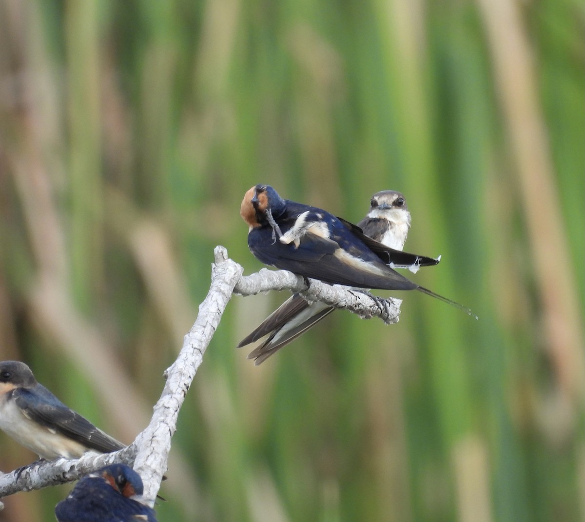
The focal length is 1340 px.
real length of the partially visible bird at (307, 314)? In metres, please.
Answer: About 0.140 metres.
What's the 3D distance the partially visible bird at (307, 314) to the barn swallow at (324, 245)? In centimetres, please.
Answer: Looks like 7.6 centimetres.
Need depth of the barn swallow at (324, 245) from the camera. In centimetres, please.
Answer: 78.1 centimetres or so.
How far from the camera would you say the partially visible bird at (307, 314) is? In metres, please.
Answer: I'd say 0.843 metres.
